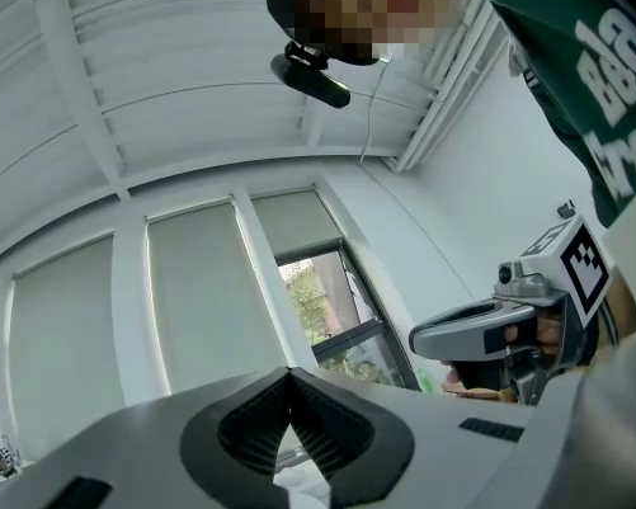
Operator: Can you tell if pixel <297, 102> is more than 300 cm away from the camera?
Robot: no
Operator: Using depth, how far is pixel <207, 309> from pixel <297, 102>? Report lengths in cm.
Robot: about 172.9 cm
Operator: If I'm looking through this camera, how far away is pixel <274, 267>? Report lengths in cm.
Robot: about 115.3 cm
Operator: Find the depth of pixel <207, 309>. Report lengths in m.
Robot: about 1.058 m
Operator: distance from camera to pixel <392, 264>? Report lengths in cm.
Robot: about 147.8 cm
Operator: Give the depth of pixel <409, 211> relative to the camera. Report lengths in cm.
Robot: about 194.2 cm
